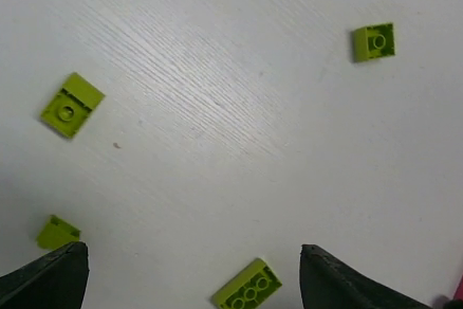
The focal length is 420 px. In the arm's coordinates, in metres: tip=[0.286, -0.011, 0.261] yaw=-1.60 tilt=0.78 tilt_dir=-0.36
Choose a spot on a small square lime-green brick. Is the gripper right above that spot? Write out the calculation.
Small square lime-green brick: pixel (373, 40)
Spot straight below the gripper: (121, 183)
Gap right in the picture ≈ 0.239 m
Gap up in the picture ≈ 0.135 m
Picture right, in the arm's axes = (cos(yaw), sin(yaw)) = (cos(-1.60), sin(-1.60)) = (-0.029, -1.000)
Picture up, in the arm's axes = (-sin(yaw), cos(yaw)) = (1.000, -0.029)
Move = gap right × picture right + gap up × picture up = 0.239 × (-0.029, -1.000) + 0.135 × (1.000, -0.029) = (0.128, -0.243) m
Target = tip + move = (0.286, -0.011) + (0.128, -0.243) = (0.414, -0.254) m
Length of the move = √(0.128² + (-0.243)²) = 0.275 m
Lined up (within 0.02 m)? 0.275 ≥ 0.02, so no
